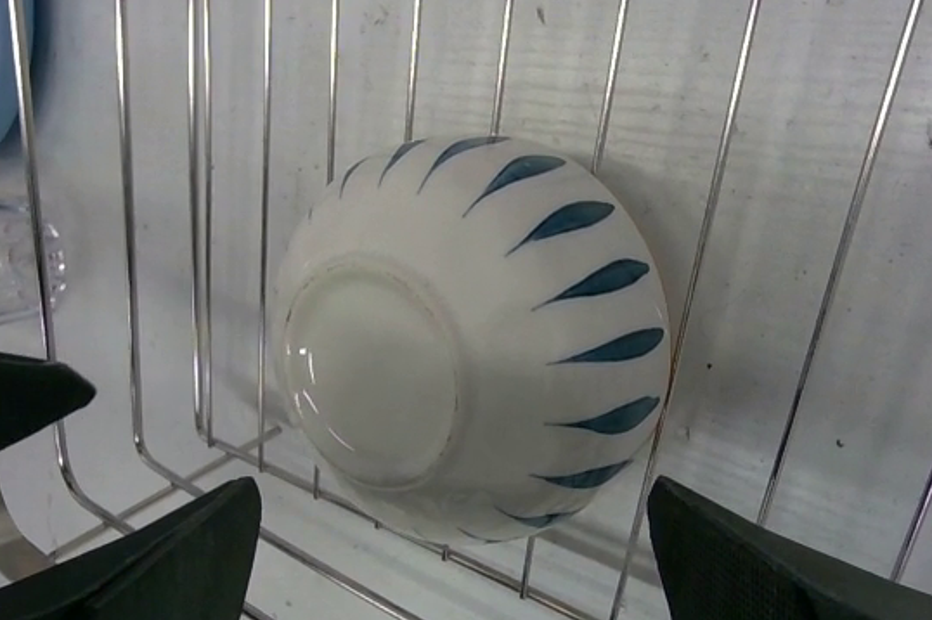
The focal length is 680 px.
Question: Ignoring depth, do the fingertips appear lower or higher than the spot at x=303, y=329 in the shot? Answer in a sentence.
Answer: In the shot, the fingertips appear lower than the spot at x=303, y=329.

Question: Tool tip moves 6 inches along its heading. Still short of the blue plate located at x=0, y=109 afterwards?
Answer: yep

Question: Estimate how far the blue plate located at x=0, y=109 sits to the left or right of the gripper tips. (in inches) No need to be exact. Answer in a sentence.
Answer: Measured sideways from the fingers, the position of the blue plate located at x=0, y=109 is 9 inches left.

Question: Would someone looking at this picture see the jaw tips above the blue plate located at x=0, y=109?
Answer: Nope.

